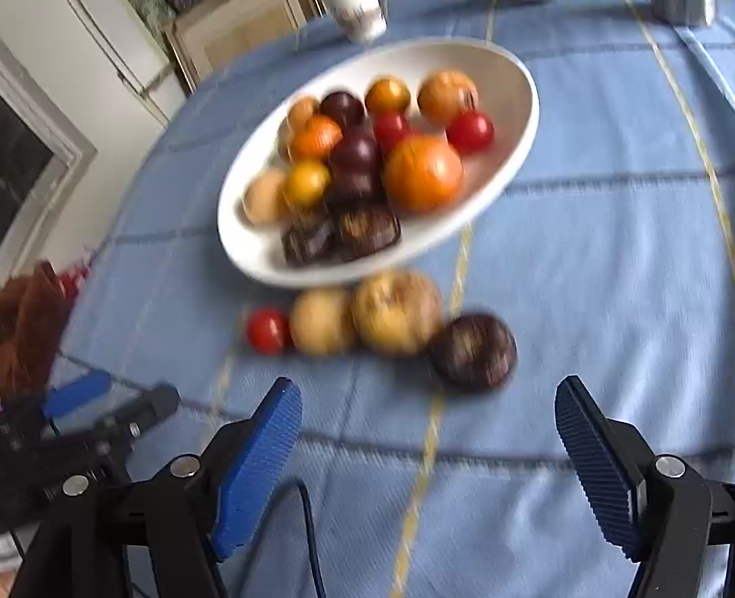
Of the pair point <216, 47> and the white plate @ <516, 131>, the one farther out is point <216, 47>.
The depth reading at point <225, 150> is 46.0 centimeters.
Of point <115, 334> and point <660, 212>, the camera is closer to point <660, 212>.
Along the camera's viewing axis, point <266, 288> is 30.2 centimeters out.
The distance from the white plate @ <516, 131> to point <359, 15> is 33.4 centimeters.
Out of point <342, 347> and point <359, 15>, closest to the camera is point <342, 347>.
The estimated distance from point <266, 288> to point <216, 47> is 139.9 centimeters.
